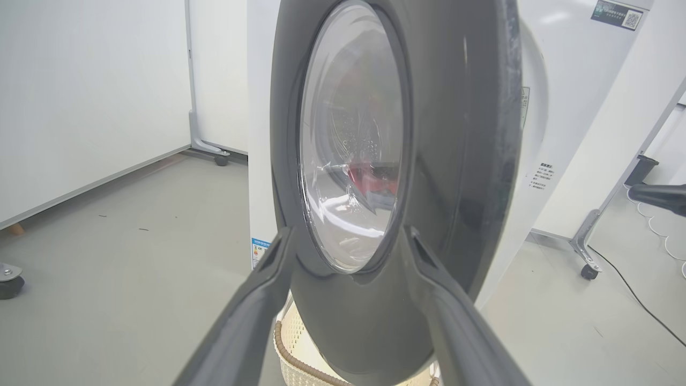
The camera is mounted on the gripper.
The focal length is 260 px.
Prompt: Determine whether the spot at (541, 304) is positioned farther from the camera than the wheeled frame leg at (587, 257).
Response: No.

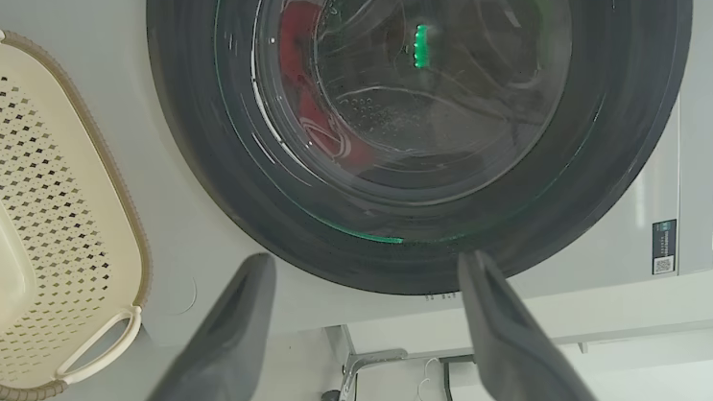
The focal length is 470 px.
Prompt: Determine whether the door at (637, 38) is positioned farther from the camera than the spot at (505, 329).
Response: Yes.

